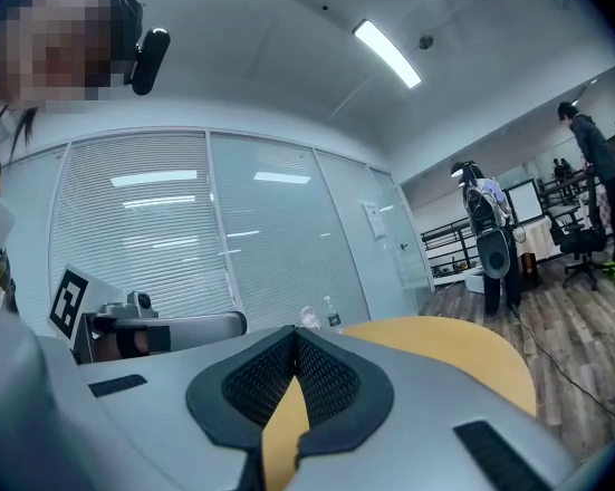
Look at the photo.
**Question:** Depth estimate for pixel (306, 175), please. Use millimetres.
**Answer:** approximately 1526 millimetres

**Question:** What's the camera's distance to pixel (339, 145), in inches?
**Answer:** approximately 81.7 inches

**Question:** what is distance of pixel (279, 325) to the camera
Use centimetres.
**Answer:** approximately 99.3 centimetres

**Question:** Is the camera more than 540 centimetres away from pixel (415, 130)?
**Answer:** nope

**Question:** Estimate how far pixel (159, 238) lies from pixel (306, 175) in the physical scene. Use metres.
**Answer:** approximately 1.291 metres

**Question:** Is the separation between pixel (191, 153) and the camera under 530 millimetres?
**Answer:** nope

